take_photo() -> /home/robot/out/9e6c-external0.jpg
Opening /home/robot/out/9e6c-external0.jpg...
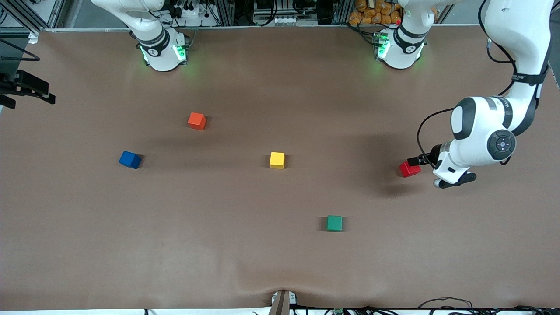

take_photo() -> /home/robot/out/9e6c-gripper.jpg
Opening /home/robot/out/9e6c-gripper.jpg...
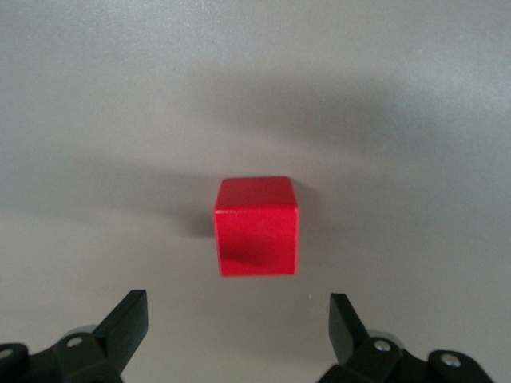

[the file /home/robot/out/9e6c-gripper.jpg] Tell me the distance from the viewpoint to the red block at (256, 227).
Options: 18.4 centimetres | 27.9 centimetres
18.4 centimetres
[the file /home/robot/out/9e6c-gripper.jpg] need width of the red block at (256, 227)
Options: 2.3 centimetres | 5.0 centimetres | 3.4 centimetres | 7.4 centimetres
5.0 centimetres
